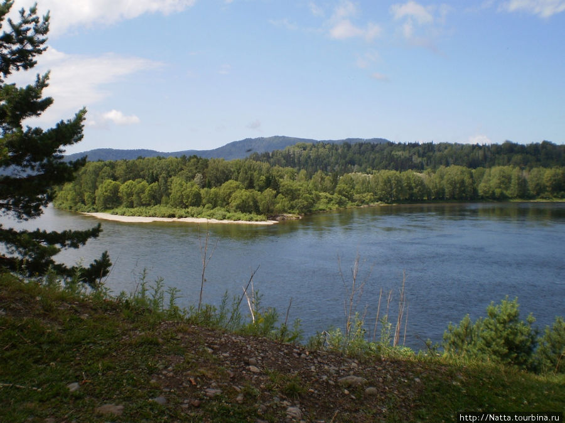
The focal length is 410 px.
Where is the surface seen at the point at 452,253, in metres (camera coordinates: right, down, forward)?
(14.45, 3.61, 34.62)

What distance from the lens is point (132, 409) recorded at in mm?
3570

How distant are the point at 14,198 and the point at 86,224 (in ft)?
163

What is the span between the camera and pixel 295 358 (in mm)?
5062

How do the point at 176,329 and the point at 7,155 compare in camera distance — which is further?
the point at 7,155

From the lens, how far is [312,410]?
13.3ft

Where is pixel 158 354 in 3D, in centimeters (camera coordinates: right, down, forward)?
(-138, 160, 454)

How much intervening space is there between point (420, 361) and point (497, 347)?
630cm

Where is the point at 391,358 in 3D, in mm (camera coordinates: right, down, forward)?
(1511, 2042, 5645)

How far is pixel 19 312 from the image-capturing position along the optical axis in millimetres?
4918

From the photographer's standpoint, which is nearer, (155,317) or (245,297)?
(155,317)

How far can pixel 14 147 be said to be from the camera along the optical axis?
9.80 meters

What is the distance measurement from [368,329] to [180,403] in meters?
14.8

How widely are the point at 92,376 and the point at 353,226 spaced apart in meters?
52.0

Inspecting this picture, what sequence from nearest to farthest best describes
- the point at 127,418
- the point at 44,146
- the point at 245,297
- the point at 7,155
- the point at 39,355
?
1. the point at 127,418
2. the point at 39,355
3. the point at 7,155
4. the point at 44,146
5. the point at 245,297

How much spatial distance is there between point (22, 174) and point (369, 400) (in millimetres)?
10276

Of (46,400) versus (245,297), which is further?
(245,297)

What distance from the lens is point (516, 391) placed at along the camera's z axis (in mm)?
4871

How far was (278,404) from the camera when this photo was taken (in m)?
4.01

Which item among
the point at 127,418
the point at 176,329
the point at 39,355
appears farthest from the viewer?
the point at 176,329

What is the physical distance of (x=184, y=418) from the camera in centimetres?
356

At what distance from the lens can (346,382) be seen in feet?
15.2

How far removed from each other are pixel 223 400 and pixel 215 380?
341 mm
